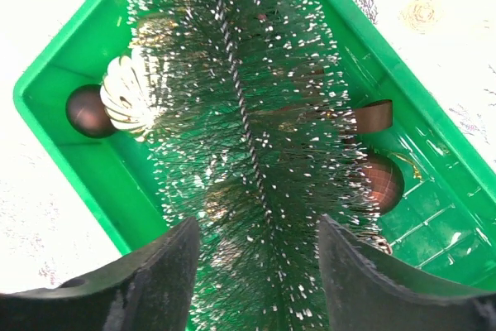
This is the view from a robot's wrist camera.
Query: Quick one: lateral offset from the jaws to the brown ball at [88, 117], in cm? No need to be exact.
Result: 14 cm to the left
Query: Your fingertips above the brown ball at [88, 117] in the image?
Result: no
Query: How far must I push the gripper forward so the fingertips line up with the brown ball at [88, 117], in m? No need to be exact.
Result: 0.14 m
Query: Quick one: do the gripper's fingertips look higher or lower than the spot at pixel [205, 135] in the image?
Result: lower
